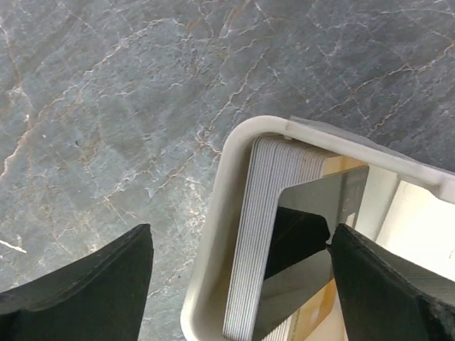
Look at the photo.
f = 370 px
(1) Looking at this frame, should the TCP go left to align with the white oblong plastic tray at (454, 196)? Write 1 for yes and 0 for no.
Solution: 0
